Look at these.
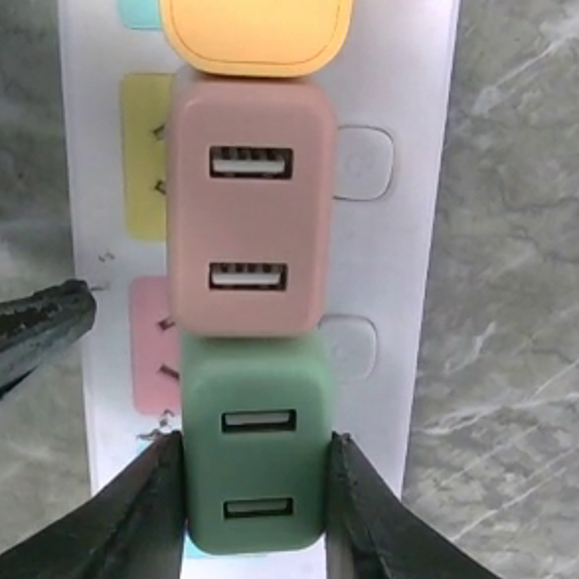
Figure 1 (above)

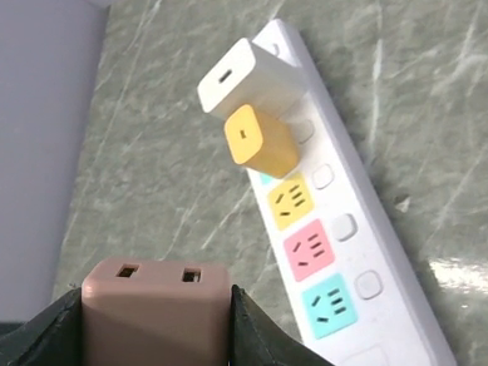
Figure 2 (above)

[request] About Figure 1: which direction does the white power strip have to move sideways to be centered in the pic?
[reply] Left.
